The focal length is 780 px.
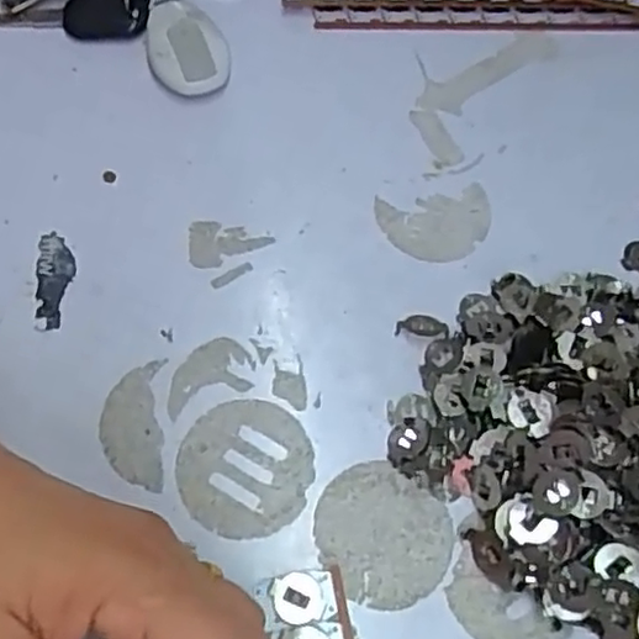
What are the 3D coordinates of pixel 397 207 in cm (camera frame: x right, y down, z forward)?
(3.7, -5.3, 36.4)

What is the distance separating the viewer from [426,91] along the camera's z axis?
390mm

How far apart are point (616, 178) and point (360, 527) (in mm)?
207

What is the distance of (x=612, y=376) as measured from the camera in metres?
0.310

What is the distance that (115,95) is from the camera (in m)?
0.376

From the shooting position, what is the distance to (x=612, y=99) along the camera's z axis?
0.389 meters

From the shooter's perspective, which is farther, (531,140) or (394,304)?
(531,140)

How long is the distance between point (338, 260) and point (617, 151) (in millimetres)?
150

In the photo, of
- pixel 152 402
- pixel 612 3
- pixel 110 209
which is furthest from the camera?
pixel 612 3

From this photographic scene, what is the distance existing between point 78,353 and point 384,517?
0.471 feet

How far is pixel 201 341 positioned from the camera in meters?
0.333

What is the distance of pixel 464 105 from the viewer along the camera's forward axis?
0.384 metres

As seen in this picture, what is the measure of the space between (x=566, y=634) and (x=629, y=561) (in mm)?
38

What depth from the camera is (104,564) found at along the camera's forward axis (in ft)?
0.696

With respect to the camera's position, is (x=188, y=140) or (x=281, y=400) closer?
(x=281, y=400)

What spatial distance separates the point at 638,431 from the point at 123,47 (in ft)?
0.973

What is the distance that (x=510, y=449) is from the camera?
0.304 m

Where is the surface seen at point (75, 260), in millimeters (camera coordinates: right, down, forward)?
(-108, -27, 342)

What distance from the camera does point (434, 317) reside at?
1.120 ft

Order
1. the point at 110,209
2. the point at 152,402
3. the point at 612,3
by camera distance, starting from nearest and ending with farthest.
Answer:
the point at 152,402 < the point at 110,209 < the point at 612,3

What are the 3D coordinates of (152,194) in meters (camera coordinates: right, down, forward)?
(-0.078, -0.058, 0.356)

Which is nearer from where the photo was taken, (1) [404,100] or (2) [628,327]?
(2) [628,327]

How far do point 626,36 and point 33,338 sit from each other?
13.22 inches
